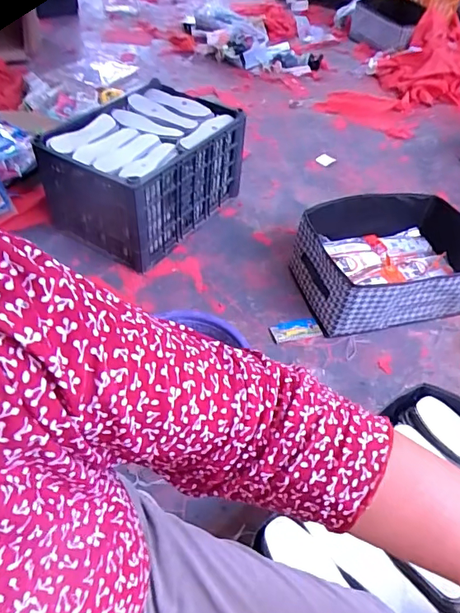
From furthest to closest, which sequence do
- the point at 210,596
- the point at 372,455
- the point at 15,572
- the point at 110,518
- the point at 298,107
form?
the point at 298,107
the point at 210,596
the point at 372,455
the point at 110,518
the point at 15,572

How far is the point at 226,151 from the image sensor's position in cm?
146.9

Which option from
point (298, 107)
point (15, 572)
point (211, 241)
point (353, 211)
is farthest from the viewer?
point (298, 107)

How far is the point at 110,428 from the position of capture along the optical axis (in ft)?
0.86

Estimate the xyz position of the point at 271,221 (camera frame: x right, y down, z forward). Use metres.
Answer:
(0.139, -0.286, 1.588)

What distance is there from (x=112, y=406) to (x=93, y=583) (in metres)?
0.11

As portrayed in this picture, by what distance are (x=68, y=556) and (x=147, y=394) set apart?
0.10m

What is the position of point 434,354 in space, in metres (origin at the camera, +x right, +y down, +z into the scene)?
(0.499, 0.118, 1.161)

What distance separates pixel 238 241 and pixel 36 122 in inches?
40.63

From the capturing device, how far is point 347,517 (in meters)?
0.32

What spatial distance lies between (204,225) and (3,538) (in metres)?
1.33

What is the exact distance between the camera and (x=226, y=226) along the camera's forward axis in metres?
1.49

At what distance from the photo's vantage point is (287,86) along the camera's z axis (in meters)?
2.41

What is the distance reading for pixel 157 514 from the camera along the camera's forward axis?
1.589 feet

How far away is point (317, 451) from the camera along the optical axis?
32.7cm

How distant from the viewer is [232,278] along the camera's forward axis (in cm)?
134.2

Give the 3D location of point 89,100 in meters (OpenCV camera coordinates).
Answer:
(-0.596, -0.876, 2.013)

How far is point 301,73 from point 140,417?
2.57 meters

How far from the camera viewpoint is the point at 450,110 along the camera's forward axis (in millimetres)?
2138

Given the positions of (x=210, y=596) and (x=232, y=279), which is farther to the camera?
(x=232, y=279)

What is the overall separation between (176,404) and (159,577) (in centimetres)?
22.4

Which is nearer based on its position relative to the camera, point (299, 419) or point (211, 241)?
point (299, 419)

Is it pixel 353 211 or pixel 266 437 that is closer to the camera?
pixel 266 437
